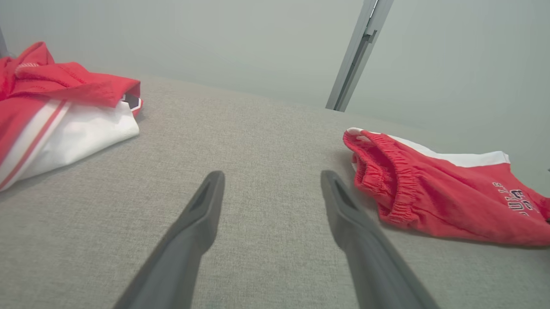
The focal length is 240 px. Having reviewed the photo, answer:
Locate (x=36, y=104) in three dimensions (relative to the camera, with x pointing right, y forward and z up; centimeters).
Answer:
(-19.2, 19.1, 4.0)

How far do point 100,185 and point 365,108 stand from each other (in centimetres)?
74.5

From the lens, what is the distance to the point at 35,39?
627 millimetres

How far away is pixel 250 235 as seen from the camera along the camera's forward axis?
19.3 centimetres

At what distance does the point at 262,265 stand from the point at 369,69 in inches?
27.25

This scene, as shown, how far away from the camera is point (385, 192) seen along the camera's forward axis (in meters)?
0.223

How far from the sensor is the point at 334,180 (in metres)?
0.096

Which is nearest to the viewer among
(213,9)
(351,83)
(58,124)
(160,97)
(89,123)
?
(58,124)

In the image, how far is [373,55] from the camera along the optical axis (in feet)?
2.267

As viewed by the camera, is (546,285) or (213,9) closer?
(546,285)

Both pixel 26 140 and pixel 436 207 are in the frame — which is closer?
pixel 26 140

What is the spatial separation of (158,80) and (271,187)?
11.37 inches

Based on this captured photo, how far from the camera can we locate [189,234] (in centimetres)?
7.3

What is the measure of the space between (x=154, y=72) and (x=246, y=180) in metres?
0.604

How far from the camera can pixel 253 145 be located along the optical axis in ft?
0.952

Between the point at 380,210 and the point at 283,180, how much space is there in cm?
10.0

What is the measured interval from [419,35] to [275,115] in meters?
0.555

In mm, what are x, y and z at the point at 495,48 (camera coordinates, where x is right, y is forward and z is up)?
(631, 662, 305)

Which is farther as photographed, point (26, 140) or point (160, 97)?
point (160, 97)

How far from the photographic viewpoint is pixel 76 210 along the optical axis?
0.177 metres

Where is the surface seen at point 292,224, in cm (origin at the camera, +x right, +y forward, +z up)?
(1.6, 21.0, -6.2)

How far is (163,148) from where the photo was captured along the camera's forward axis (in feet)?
0.825

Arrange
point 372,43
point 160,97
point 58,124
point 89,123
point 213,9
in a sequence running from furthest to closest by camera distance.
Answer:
point 372,43
point 213,9
point 160,97
point 89,123
point 58,124
